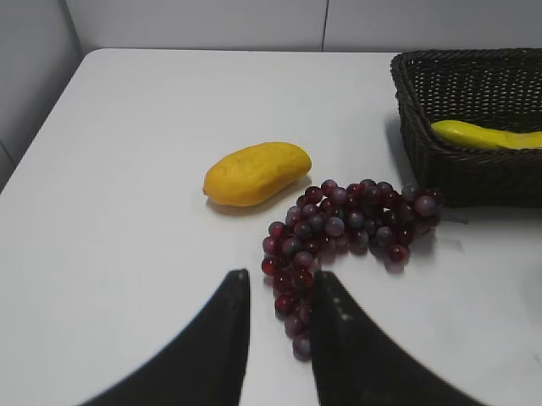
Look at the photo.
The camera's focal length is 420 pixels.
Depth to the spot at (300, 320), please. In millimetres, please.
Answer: approximately 334 millimetres
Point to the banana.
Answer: (487, 134)
